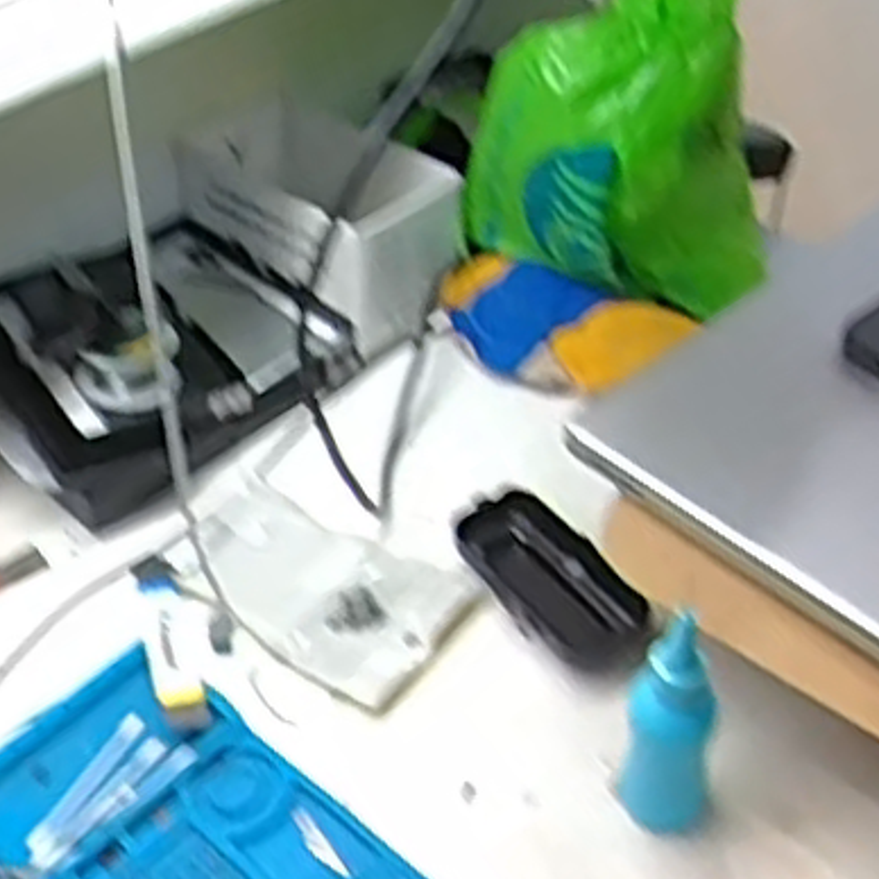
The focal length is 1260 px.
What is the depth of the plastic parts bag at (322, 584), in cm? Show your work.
Endpoints: (200, 523), (444, 645)
Actual span ≈ 14.1 cm
Apparent span = √((444 − 200)² + (645 − 523)²) = 273 px
Depth = focal length × actual span ÷ apparent span = 1260 × 14.1 ÷ 273 = 65.1 cm
